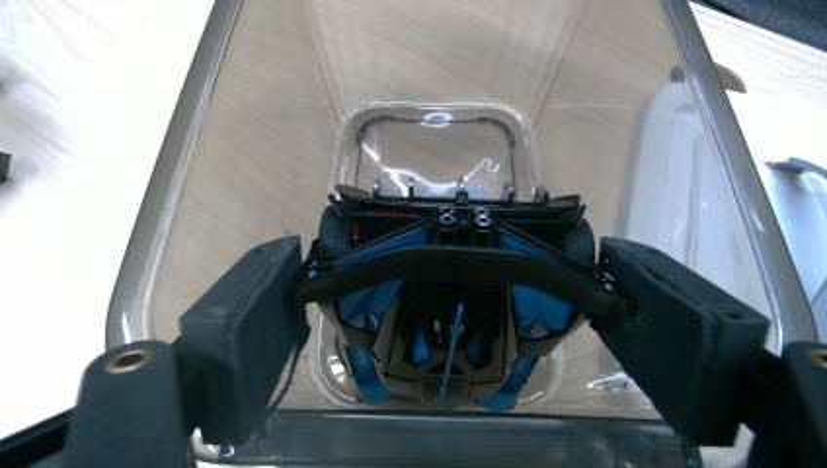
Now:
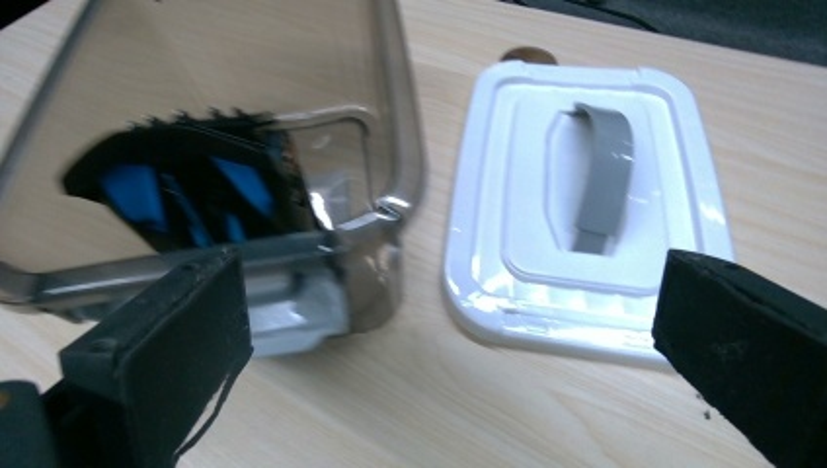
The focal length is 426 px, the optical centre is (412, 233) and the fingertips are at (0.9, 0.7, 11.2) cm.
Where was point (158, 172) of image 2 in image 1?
[412, 284]
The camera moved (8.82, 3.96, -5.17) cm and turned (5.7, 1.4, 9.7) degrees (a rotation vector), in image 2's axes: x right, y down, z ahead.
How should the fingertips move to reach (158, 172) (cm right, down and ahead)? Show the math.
In image 1: (412, 284)
Lens distortion: small
Corrected for the turn = (412, 284) rotated by (-5.7, -1.4, -9.7) degrees = (414, 328)
Disparity in x = 414 - 158 = 256 px
Pixels from centre = 414 - 412 = 2 px
Depth = (focal length * move right - pixels from centre * move ahead) / disparity = (426 * 8.82 - 2 * (-5.17)) / 256 = (3757.32 - (-10.34)) / 256 = 3767.66 / 256 = 14.7 cm
Right of the camera = (x - centre x) * depth / focal length = (158 - 412) * 14.7 / 426 = -8.8 cm
Down from the camera = (y - centre y) * depth / focal length = (172 - 233) * 14.7 / 426 = -2.1 cm
Offset = (right, down, depth) - fingertips = (-8.8, -2.1, 14.7) - (0.9, 0.7, 11.2) = (-9.7, -2.8, 3.5) cm
Between the fingers? no
